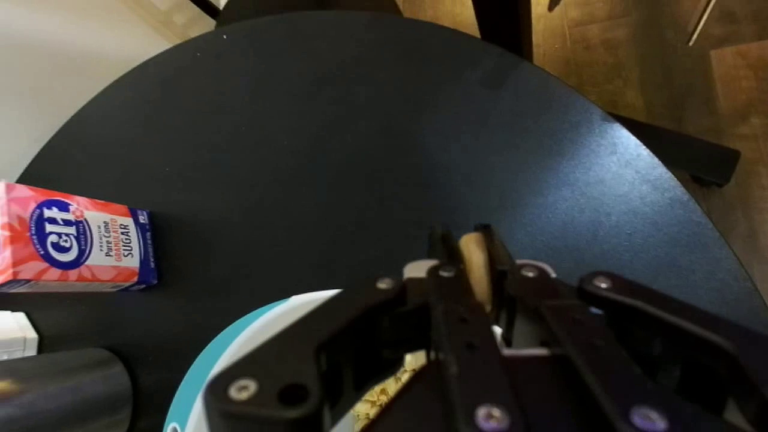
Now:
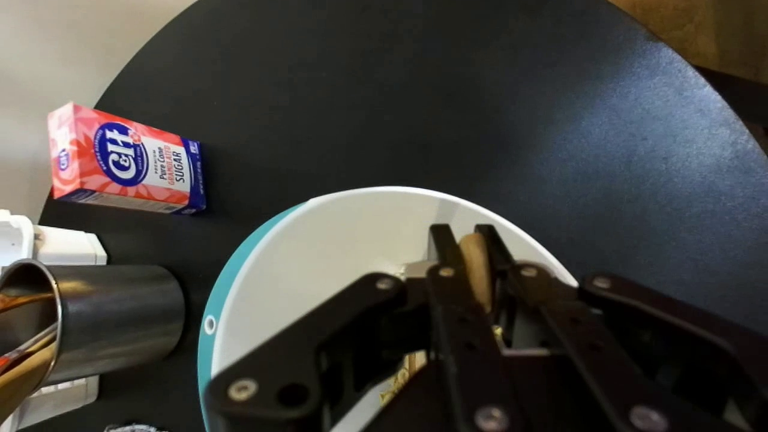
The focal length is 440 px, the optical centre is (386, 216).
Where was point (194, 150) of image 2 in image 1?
[143, 219]
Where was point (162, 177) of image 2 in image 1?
[108, 255]
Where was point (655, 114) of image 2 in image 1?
[614, 191]
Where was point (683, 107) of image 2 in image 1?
[639, 184]
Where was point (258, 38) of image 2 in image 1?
[214, 103]
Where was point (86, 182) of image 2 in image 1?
[20, 271]
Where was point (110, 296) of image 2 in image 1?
[44, 394]
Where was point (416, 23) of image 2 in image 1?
[379, 94]
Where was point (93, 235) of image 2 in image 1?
[22, 315]
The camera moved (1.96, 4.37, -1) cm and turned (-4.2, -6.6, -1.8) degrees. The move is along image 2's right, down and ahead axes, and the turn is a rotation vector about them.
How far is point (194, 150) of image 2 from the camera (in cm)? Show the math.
In image 1: (143, 219)
Lens distortion: small
With the camera's turn undone = (143, 219) rotated by (4.2, 6.6, 1.8) degrees = (205, 181)
Disparity in y = 181 - 150 = 31 px
Pixels from centre = 181 - 216 = -35 px
Depth = (focal length · move down - pixels from centre · move ahead) / disparity = (440 · 4.37 - (-35) · (-1)) / 31 = (1922.8 - 35) / 31 = 1887.8 / 31 = 60.9 cm
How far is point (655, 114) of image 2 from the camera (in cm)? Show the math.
In image 1: (614, 191)
Lens distortion: small
With the camera's turn undone = (614, 191) rotated by (4.2, 6.6, 1.8) degrees = (686, 164)
Disparity in y = 164 - 114 = 50 px
Pixels from centre = 164 - 216 = -52 px
Depth = (focal length · move down - pixels from centre · move ahead) / disparity = (440 · 4.37 - (-52) · (-1)) / 50 = (1922.8 - 52) / 50 = 1870.8 / 50 = 37.4 cm
